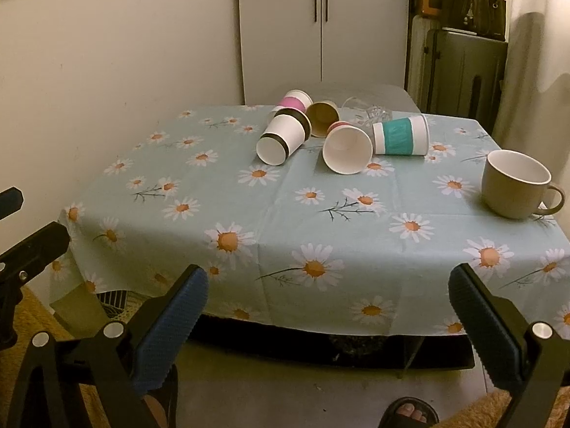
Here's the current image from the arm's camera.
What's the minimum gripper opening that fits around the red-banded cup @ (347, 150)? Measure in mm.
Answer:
That'd be about 76 millimetres.
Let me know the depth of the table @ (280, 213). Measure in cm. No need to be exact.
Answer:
Maybe 38 centimetres.
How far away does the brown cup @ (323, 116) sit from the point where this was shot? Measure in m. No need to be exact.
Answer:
The brown cup @ (323, 116) sits about 0.58 metres away.
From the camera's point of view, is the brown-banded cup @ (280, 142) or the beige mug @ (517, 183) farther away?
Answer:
The brown-banded cup, by depth.
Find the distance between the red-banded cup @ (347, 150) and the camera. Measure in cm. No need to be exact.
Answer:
The red-banded cup @ (347, 150) sits about 45 centimetres away.
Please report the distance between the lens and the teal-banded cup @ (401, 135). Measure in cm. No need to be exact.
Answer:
Roughly 48 centimetres.
